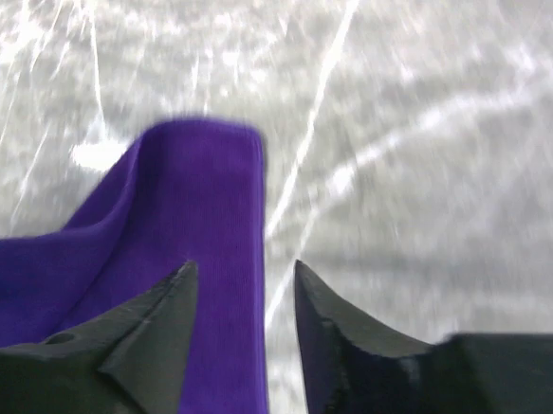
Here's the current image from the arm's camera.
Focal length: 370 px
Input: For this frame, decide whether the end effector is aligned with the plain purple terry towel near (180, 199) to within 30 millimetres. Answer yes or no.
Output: No
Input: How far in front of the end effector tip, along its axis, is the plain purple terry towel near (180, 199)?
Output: 77 millimetres
